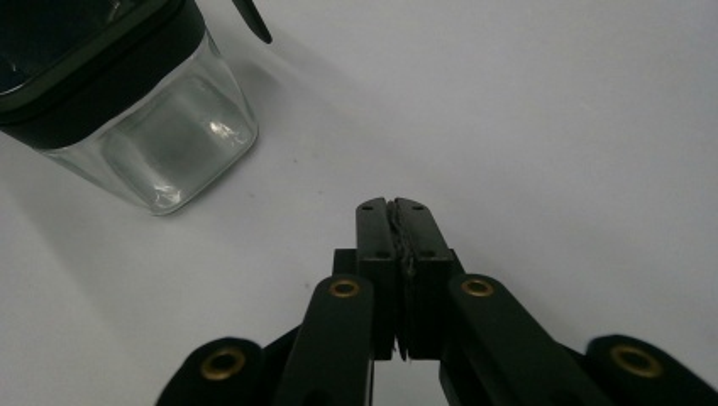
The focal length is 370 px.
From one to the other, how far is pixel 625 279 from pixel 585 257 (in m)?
0.02

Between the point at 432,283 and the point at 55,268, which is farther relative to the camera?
the point at 55,268

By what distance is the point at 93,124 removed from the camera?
0.372ft

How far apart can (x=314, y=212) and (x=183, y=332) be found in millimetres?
75

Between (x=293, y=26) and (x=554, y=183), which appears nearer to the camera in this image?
(x=554, y=183)

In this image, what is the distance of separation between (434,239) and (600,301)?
107 mm

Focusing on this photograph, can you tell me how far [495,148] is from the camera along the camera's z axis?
0.18 metres

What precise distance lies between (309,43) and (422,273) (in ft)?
0.59

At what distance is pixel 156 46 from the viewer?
0.370 feet

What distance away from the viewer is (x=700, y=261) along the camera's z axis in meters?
0.15

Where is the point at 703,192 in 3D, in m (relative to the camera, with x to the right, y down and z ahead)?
(0.152, -0.005, 0.161)

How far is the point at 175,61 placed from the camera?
0.12 meters

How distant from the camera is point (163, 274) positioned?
16.5cm

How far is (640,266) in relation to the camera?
15.1cm

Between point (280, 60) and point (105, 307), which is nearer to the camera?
point (105, 307)

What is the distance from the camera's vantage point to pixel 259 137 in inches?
7.46

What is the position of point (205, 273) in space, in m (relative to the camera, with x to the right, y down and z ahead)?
(-0.068, 0.031, 0.163)
